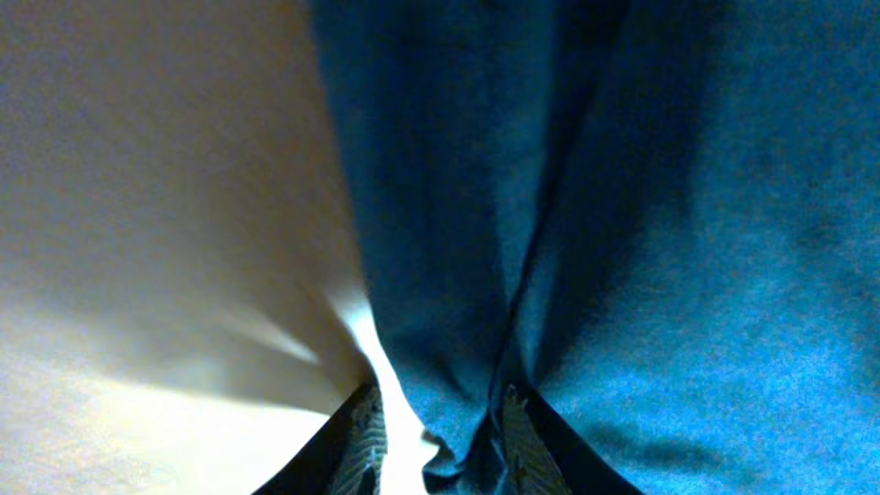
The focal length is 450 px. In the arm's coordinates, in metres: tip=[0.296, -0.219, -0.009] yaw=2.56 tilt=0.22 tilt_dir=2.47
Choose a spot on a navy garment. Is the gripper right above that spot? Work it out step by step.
Navy garment: at (612, 151)
Spot straight below the gripper: (434, 391)
Error right in the picture ≈ 0.036 m
Error up in the picture ≈ 0.051 m
Picture right, in the arm's axes = (cos(yaw), sin(yaw)) = (cos(2.56), sin(2.56)) = (-0.836, 0.549)
Picture up, in the arm's axes = (-sin(yaw), cos(yaw)) = (-0.549, -0.836)
Move = error right * picture right + error up * picture up = 0.036 * (-0.836, 0.549) + 0.051 * (-0.549, -0.836) = (-0.058, -0.023) m
Target = tip + move = (0.296, -0.219) + (-0.058, -0.023) = (0.238, -0.242) m
Length of the move = sqrt((-0.058)^2 + (-0.023)^2) = 0.062 m
Lined up (within 0.02 m)? 0.062 >= 0.02, so no
